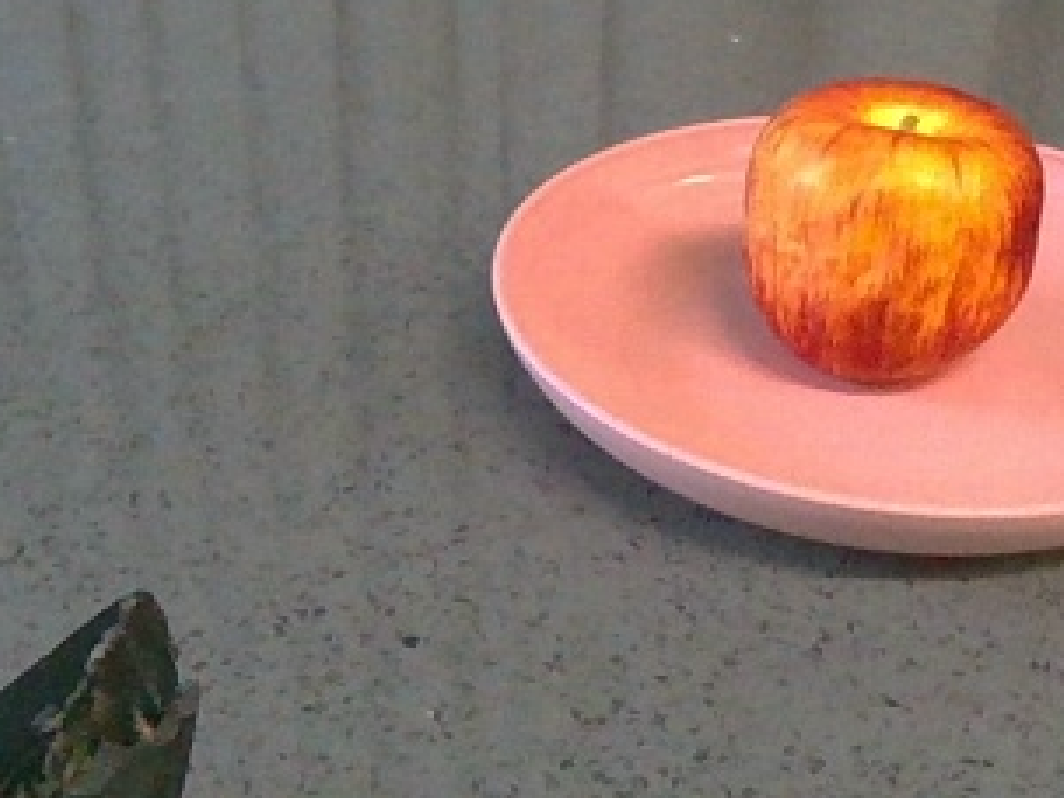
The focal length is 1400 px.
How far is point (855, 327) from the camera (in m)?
0.314
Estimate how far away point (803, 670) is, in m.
0.260
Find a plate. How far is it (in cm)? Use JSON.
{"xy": [652, 299], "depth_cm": 36.9}
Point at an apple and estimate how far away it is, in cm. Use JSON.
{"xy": [894, 232], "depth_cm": 30.2}
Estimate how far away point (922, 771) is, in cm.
23.9
